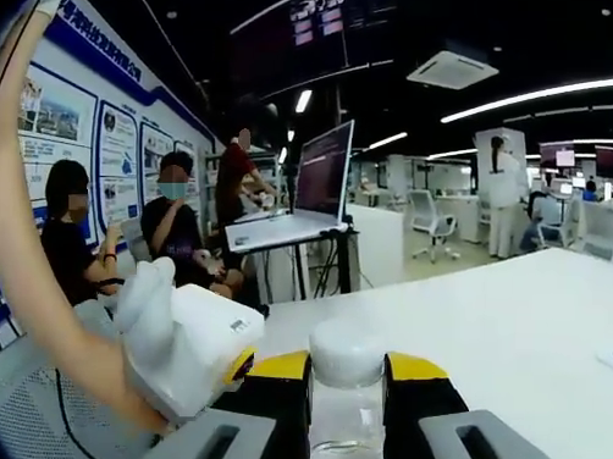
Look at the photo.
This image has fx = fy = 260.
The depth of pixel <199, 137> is four hundred thirty-eight centimetres.
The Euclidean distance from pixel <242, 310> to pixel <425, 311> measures forty-one centimetres.
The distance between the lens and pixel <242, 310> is thirteen centimetres.
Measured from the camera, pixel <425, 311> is forty-three centimetres away.
